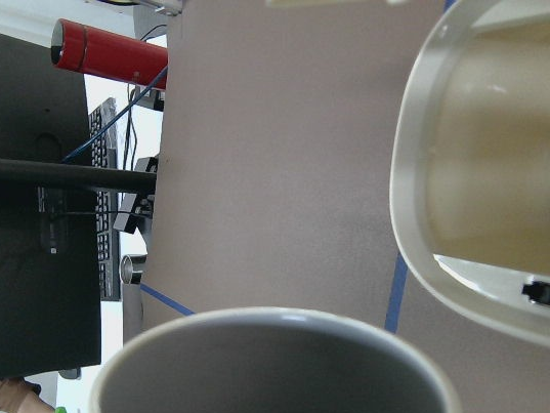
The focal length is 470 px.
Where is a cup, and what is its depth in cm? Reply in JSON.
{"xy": [233, 400], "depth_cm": 14.9}
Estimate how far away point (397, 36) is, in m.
0.354
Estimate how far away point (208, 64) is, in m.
0.557
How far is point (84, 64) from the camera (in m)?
0.659
